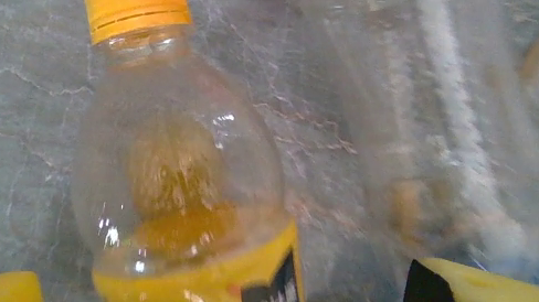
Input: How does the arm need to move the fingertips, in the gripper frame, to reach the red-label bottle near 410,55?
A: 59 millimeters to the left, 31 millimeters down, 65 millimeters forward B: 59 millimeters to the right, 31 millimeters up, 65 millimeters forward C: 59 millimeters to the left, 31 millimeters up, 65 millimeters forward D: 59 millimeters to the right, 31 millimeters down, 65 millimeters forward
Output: B
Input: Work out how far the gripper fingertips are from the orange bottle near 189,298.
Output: 16 millimeters
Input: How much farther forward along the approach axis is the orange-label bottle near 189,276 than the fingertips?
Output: 10 millimeters
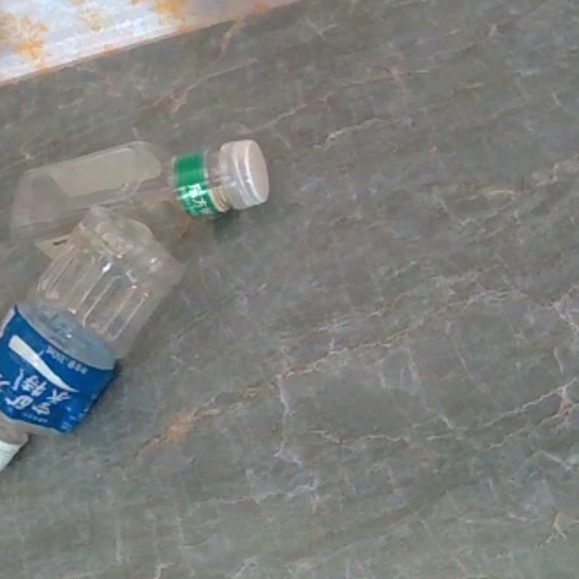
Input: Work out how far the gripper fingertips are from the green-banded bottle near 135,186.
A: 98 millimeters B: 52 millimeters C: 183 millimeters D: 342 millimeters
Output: D
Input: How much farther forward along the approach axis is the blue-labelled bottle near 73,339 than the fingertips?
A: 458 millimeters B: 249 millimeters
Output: B
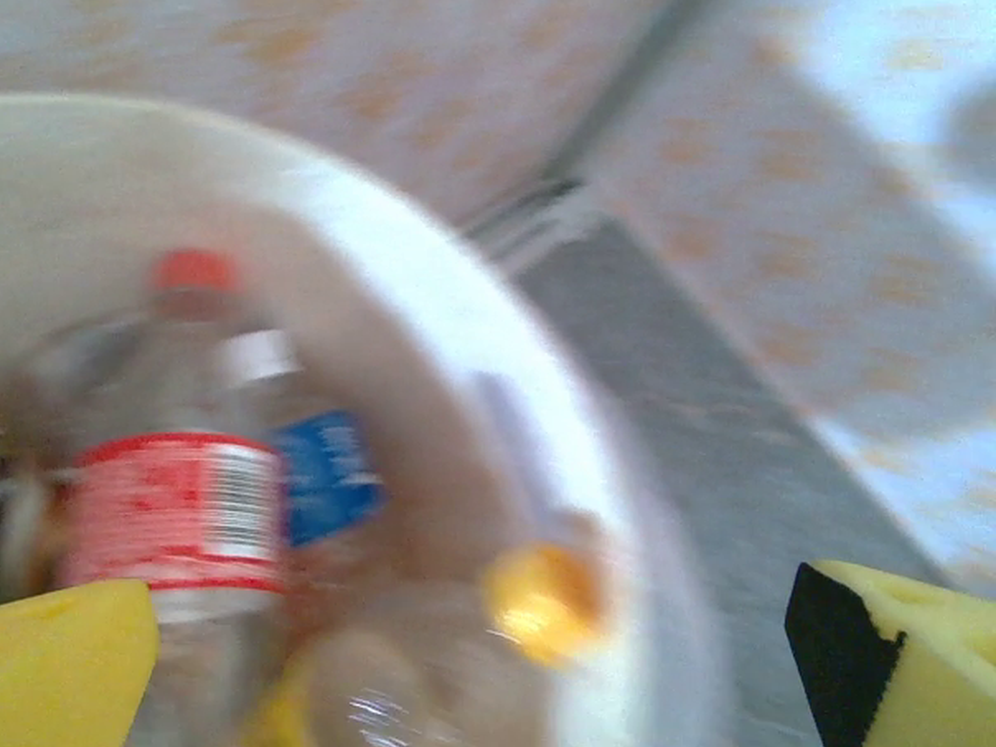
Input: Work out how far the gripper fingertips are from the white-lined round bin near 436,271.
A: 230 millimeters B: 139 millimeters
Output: B
